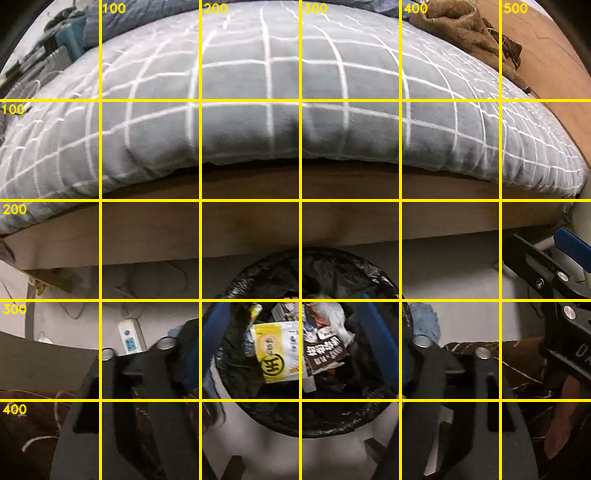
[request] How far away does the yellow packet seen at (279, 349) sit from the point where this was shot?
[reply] Roughly 364 millimetres.
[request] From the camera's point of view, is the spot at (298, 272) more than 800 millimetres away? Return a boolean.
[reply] false
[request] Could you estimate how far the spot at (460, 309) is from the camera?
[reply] Its depth is about 547 millimetres.
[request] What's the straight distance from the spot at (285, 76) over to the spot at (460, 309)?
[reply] Around 751 millimetres, point to point.
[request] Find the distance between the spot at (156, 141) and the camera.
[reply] Around 114 millimetres.
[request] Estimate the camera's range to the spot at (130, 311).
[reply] 509 millimetres.
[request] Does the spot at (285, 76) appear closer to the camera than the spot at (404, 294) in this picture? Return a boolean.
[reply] true
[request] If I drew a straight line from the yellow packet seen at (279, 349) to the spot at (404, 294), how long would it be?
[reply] Approximately 390 millimetres.
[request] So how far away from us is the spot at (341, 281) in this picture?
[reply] The spot at (341, 281) sits about 375 millimetres away.
